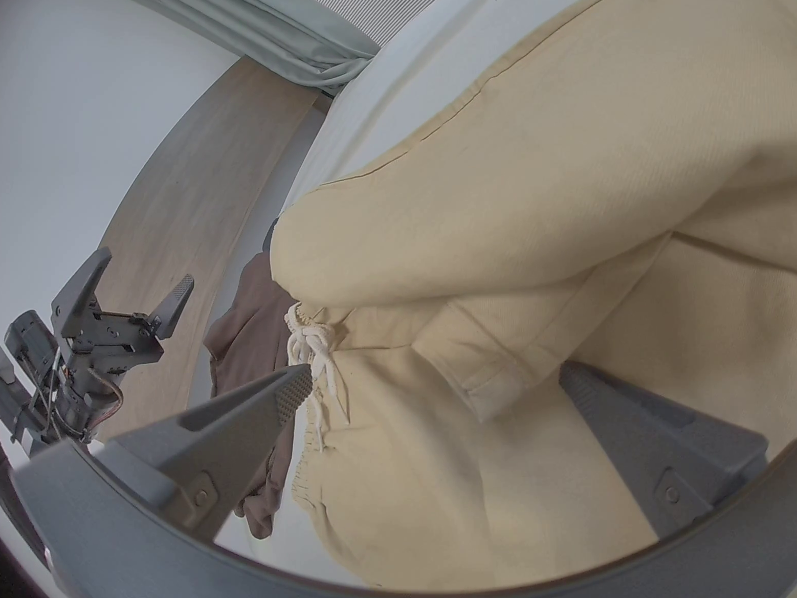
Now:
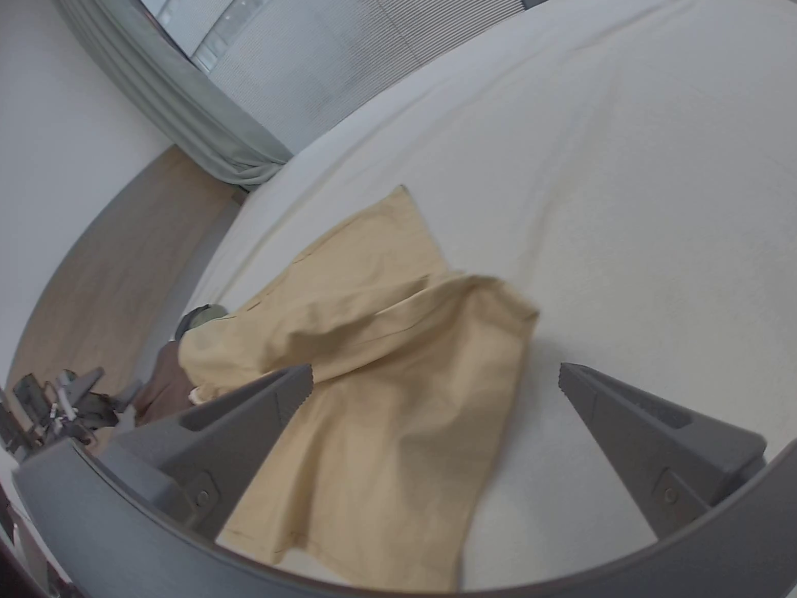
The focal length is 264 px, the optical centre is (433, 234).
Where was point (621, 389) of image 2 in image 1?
on the gripper
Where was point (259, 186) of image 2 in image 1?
[346, 85]
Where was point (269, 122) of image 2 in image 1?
[350, 14]
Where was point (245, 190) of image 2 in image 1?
[328, 94]
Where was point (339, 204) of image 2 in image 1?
[537, 5]
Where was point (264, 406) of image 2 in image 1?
on the gripper
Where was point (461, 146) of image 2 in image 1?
out of view
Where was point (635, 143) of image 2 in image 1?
out of view
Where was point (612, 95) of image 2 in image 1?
out of view
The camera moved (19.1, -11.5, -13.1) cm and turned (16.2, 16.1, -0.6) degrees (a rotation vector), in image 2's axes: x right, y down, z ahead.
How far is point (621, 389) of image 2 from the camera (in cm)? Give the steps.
Match in image 1: it moves with the camera, so can't triangulate
Depth ≈ 6.0 cm
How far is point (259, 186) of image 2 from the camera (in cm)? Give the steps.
Match in image 1: (346, 85)
Lens distortion: too large to triangulate
Depth ≈ 114.8 cm
